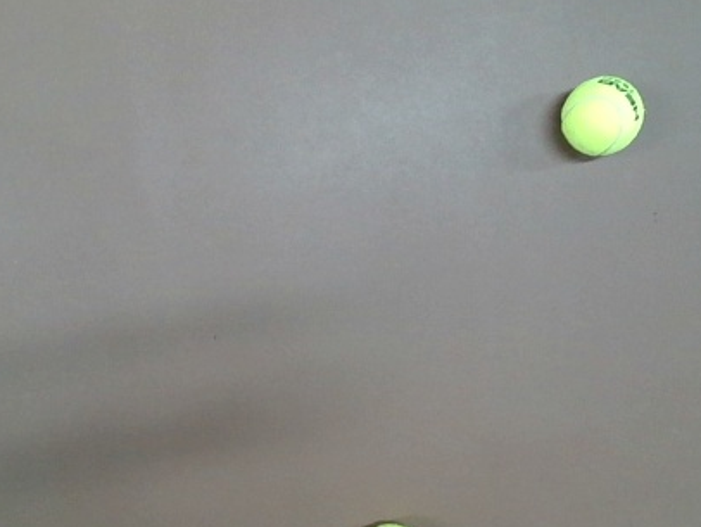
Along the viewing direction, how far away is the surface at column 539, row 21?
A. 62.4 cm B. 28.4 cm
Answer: A. 62.4 cm
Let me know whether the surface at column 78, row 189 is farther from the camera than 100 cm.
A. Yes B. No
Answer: B. No
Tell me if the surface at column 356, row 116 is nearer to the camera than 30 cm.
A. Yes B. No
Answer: B. No
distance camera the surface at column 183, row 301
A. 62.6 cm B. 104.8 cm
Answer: A. 62.6 cm
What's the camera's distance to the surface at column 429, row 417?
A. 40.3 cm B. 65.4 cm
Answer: B. 65.4 cm
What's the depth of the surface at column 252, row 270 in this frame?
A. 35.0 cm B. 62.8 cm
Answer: B. 62.8 cm
